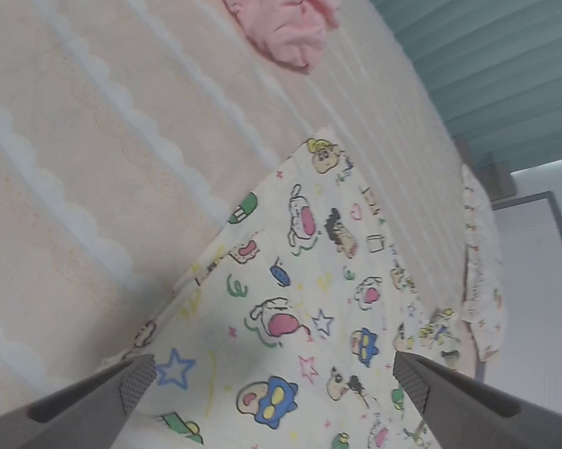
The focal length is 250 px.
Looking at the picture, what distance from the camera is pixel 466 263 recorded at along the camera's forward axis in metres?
0.72

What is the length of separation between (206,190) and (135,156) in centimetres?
5.5

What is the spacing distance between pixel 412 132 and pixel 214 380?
0.68 meters

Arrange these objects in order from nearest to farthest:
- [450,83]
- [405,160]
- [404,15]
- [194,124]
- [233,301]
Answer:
[233,301] < [194,124] < [405,160] < [404,15] < [450,83]

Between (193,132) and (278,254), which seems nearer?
(193,132)

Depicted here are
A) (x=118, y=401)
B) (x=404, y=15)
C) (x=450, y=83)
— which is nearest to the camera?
(x=118, y=401)

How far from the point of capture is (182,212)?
166 mm

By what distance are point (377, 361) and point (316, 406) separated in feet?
0.43

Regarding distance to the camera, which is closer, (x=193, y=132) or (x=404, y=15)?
(x=193, y=132)

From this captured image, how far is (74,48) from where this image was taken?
129mm

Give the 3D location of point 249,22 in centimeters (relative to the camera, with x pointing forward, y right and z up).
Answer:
(24.1, -3.4, 22.7)

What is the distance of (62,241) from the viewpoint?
11.2 centimetres

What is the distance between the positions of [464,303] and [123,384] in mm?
831

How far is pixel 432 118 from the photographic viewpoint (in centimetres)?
86.0

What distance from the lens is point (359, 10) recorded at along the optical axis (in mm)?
637

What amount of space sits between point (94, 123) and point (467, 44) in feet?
5.27

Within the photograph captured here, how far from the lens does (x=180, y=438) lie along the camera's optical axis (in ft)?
0.41

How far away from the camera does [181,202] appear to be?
6.57 inches

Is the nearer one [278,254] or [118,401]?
[118,401]

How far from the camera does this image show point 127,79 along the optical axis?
0.510 feet

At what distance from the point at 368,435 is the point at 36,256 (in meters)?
0.35

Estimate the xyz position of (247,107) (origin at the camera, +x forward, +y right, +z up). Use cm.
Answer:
(22.8, -3.1, 11.1)

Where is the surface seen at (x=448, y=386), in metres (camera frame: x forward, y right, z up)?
(0.057, 0.048, -0.045)
